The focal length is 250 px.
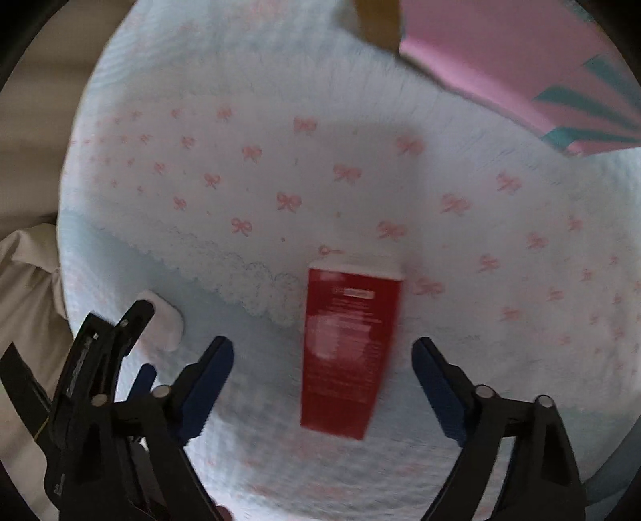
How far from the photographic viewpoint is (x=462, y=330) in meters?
0.129

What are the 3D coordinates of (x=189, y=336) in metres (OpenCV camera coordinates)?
(-0.119, 0.057, 0.194)

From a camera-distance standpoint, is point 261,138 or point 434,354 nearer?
point 434,354

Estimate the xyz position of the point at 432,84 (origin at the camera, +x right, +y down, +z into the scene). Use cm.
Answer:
(6.3, -10.6, 9.7)

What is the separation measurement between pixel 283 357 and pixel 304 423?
5.2 cm

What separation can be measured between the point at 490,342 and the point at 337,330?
0.336 ft

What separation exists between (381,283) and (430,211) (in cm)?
5.3

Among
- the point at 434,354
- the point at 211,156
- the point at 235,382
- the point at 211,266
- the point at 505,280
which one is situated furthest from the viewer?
the point at 235,382

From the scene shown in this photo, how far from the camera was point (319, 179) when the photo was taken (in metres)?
0.132

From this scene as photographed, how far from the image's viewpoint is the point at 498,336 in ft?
0.402

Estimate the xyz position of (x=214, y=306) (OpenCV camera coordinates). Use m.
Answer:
(-0.083, 0.025, 0.177)

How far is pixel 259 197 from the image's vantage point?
144 mm

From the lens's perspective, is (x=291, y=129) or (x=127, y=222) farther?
(x=127, y=222)

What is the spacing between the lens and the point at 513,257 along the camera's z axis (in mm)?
110

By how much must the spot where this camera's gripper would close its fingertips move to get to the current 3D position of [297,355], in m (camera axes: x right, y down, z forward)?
(-0.018, 0.021, 0.039)

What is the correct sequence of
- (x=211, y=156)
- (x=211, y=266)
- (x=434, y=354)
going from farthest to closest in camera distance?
(x=211, y=266)
(x=211, y=156)
(x=434, y=354)

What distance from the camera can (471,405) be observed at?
62mm

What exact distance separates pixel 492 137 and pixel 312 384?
0.171 metres

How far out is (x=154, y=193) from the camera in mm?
168

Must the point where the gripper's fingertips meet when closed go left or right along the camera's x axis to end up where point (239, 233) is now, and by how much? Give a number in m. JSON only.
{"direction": "left", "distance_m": 0.055}

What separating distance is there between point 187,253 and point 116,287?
0.153 meters

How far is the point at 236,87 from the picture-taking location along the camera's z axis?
12.6cm

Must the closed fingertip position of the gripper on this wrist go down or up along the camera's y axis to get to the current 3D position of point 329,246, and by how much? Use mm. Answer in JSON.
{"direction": "up", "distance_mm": 52}

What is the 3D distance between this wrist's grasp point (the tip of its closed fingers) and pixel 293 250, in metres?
0.057

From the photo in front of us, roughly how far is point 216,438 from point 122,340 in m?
0.202

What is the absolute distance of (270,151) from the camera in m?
0.134

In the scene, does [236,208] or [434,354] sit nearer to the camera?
[434,354]
